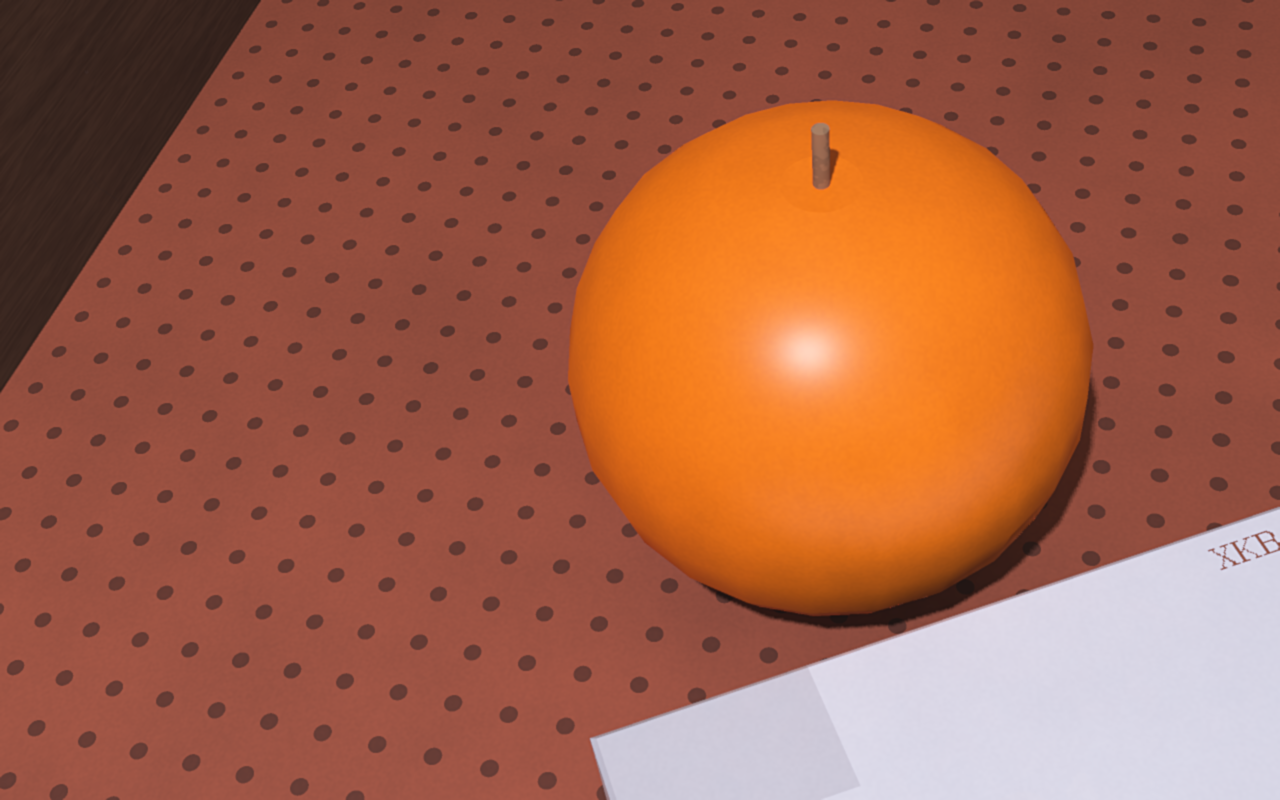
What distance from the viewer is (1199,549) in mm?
224

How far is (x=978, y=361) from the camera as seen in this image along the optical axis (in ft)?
0.710

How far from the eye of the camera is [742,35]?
36.9 cm

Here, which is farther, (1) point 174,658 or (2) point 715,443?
(1) point 174,658

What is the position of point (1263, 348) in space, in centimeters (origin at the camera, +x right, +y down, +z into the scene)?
(11.6, -1.0, 29.4)

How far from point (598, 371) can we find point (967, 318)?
5.5 cm

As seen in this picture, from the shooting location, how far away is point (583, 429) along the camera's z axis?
0.243m

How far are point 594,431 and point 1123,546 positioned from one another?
0.097 m

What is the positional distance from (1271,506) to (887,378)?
9.8cm

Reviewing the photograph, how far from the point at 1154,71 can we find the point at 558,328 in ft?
0.476

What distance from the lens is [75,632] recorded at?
28.1 centimetres

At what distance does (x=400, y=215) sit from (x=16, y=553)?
106 millimetres

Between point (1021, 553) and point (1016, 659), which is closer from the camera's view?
point (1016, 659)

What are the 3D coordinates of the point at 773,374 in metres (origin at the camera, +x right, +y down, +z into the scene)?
(0.018, -0.003, 0.215)

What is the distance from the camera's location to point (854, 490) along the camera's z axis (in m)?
0.217

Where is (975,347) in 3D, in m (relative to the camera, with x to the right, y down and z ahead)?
(0.046, -0.007, 0.216)

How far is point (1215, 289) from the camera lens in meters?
0.304

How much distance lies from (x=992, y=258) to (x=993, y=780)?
0.071m

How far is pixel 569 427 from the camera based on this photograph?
11.79 inches

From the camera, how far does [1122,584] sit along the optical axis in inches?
8.74
